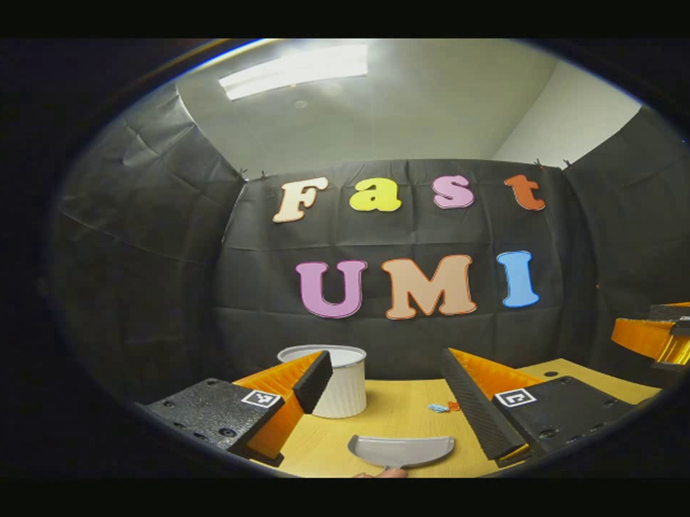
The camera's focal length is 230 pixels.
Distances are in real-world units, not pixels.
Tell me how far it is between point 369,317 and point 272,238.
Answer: It comes to 45.0cm.
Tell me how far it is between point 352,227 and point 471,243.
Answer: It comes to 37.6cm.
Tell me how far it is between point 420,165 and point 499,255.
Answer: It comes to 43.8cm.
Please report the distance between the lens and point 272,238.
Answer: 78.0cm from the camera.
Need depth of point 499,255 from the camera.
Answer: 59.0cm, roughly.
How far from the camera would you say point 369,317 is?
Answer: 65.0cm or so.
